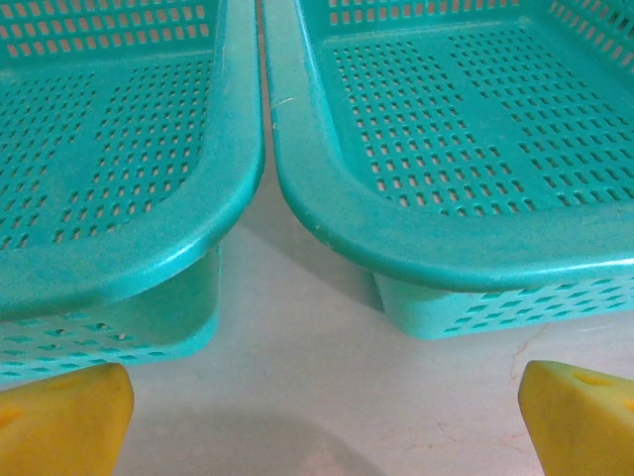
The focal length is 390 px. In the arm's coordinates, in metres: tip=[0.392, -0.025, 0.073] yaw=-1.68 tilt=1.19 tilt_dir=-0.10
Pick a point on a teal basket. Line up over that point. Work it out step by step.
Teal basket: pixel (454, 136)
Where the gripper would land: (330, 447)
Gap right in the picture ≈ 0.083 m
Gap up in the picture ≈ 0.172 m
Picture right, in the arm's axes = (cos(yaw), sin(yaw)) = (cos(-1.68), sin(-1.68)) = (-0.109, -0.994)
Picture up, in the arm's axes = (-sin(yaw), cos(yaw)) = (0.994, -0.109)
Move = gap right · picture right + gap up · picture up = 0.083 · (-0.109, -0.994) + 0.172 · (0.994, -0.109) = (0.162, -0.101) m
Goal = tip + move = (0.392, -0.025) + (0.162, -0.101) = (0.554, -0.126) m
Length of the move = √(0.162² + (-0.101)²) = 0.191 m
Already lined up (within 0.02 m)? 0.191 ≥ 0.02, so no
